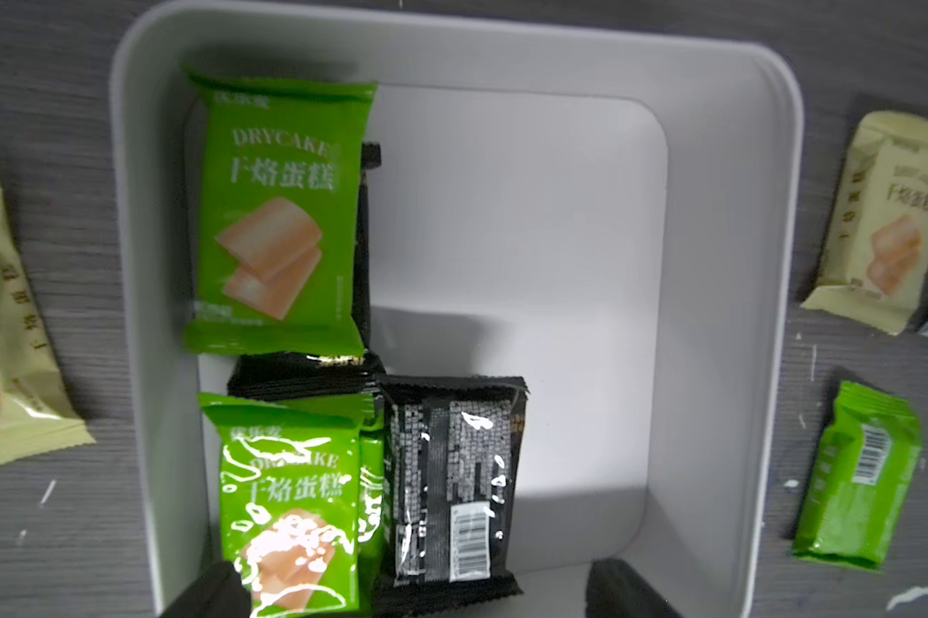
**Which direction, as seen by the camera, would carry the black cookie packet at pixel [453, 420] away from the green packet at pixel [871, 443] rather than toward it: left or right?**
left

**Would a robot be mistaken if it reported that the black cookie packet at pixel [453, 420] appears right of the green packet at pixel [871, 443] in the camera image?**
yes

